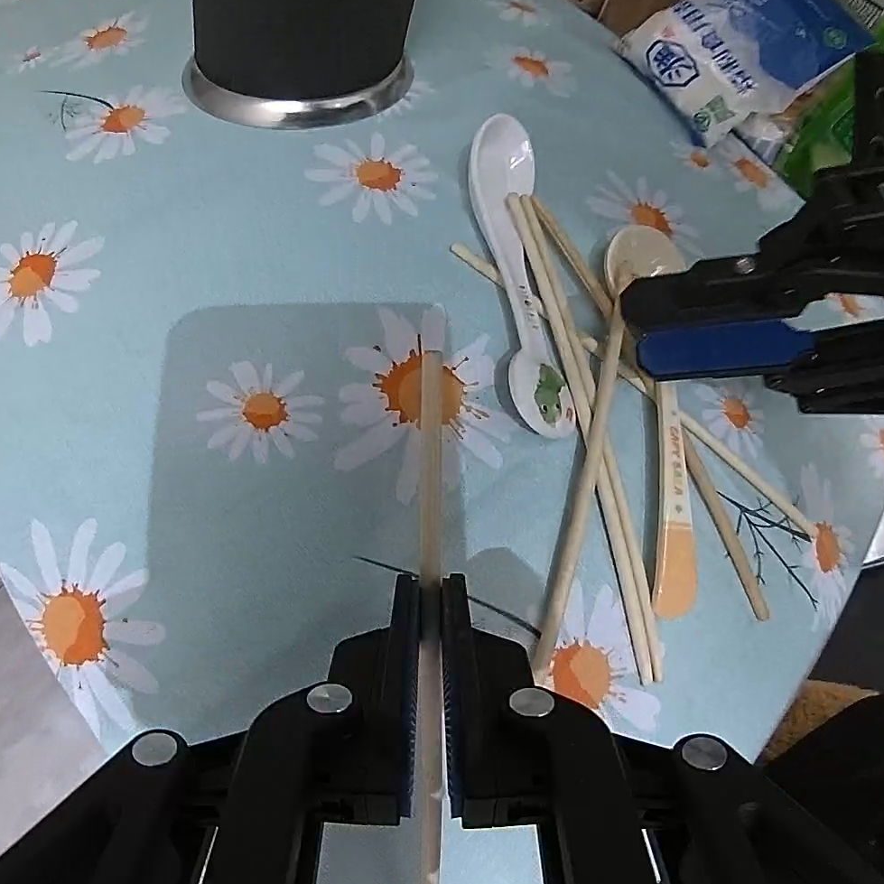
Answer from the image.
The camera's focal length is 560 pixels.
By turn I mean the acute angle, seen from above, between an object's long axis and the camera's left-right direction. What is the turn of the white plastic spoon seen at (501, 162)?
87°.
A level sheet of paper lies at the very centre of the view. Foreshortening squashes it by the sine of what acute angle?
65°.
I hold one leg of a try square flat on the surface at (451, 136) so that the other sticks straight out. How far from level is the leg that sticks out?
90°.
